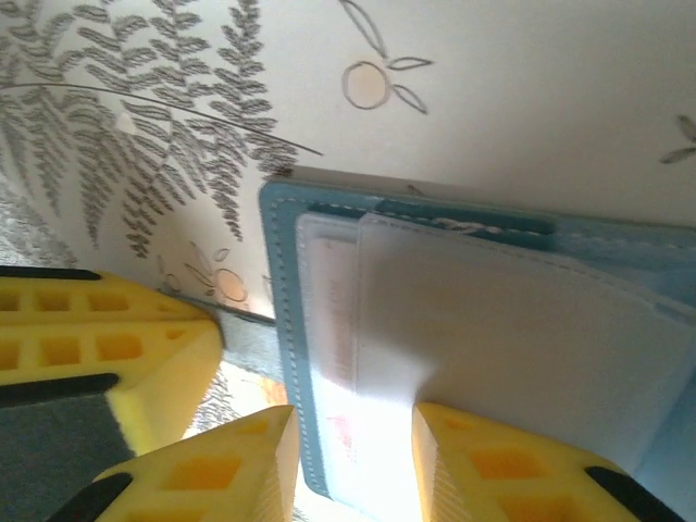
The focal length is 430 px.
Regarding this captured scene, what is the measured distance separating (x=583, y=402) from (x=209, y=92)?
0.10 m

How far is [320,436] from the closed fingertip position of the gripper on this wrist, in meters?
0.03

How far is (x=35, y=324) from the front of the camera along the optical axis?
9.7 centimetres

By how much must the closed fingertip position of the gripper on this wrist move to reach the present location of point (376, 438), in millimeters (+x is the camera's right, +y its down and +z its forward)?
(5, 9, 13)

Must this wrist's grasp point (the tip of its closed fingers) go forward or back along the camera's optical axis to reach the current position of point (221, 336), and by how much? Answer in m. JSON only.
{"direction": "forward", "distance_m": 0.035}

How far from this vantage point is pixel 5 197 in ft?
0.51

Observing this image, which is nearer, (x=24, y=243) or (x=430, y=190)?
(x=430, y=190)

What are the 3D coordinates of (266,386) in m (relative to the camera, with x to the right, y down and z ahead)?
(-0.026, 0.039, 0.130)

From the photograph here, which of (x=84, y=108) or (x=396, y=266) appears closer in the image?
(x=396, y=266)

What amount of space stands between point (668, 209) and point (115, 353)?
117 mm

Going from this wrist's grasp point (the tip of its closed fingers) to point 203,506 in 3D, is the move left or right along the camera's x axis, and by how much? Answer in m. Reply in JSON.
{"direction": "left", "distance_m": 0.021}

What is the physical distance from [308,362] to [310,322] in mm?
13

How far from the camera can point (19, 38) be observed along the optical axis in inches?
4.34

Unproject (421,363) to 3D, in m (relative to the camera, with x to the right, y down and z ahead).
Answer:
(0.015, 0.021, 0.088)

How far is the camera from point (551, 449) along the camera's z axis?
6.8 centimetres

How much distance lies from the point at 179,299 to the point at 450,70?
104mm

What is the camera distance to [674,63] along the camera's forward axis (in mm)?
53

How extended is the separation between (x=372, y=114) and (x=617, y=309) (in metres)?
0.05

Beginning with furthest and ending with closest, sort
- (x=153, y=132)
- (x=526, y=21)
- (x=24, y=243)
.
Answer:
1. (x=24, y=243)
2. (x=153, y=132)
3. (x=526, y=21)

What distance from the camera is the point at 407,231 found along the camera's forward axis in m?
0.08

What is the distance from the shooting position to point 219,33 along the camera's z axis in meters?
0.08

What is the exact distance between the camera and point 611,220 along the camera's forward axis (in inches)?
2.53

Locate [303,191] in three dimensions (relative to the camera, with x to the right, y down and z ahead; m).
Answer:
(-0.010, -0.014, 0.086)

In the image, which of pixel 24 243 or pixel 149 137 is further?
pixel 24 243

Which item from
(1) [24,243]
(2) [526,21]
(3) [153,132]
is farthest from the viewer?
(1) [24,243]

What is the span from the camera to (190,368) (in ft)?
0.37
